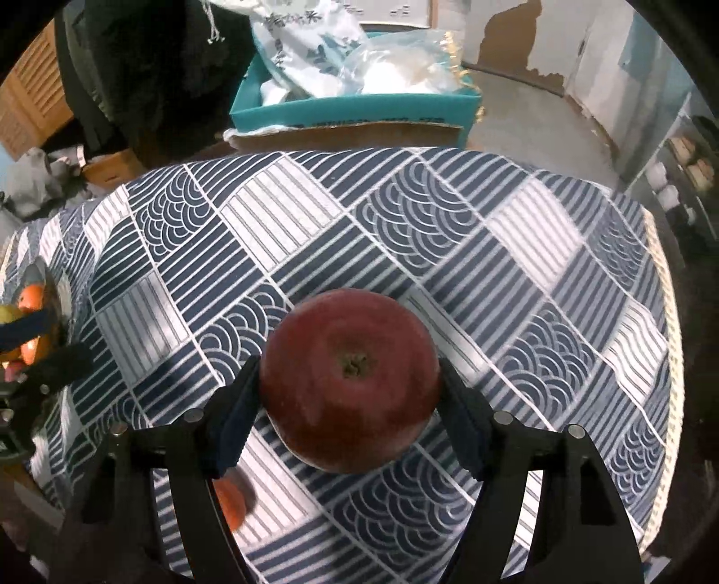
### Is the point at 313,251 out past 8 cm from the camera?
yep

